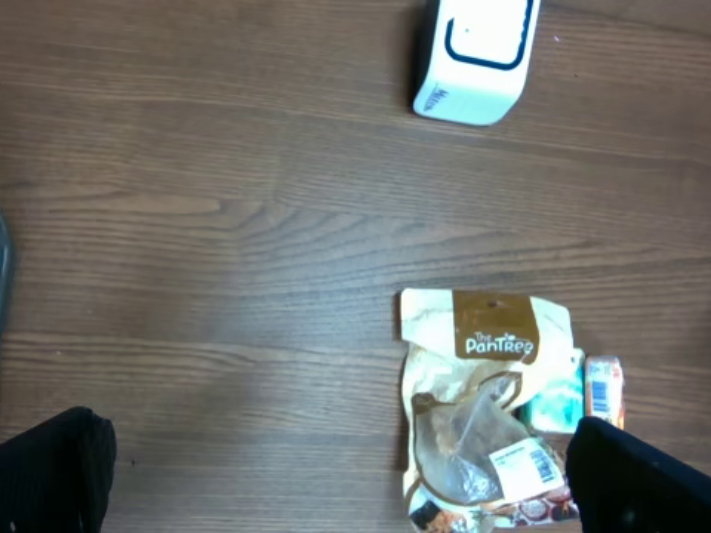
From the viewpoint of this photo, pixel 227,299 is 40.5 centimetres away.
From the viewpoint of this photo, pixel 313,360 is 41.3 centimetres away.
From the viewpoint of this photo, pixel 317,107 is 45.0 centimetres away.
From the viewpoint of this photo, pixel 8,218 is 37.6 centimetres away.
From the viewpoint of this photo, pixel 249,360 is 40.1 centimetres away.
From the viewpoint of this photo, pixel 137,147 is 40.7 centimetres away.
